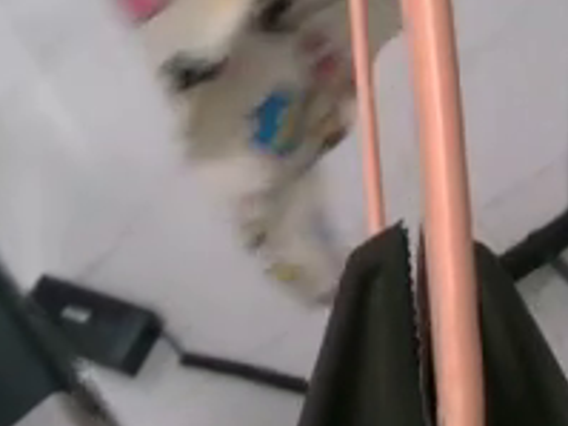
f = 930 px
the surface at column 198, row 361 depth estimate (m) ... 1.29
spatial distance the surface at column 21, row 161 to the surface at column 7, row 315 (m) ... 1.13
viewer distance to the surface at column 7, row 315 (m) ... 0.50
nearer to lens (the surface at column 21, row 161 / the surface at column 566, row 298) ... surface at column 566, row 298
which nearer the surface at column 144, row 350 or the surface at column 152, row 167 ... surface at column 144, row 350
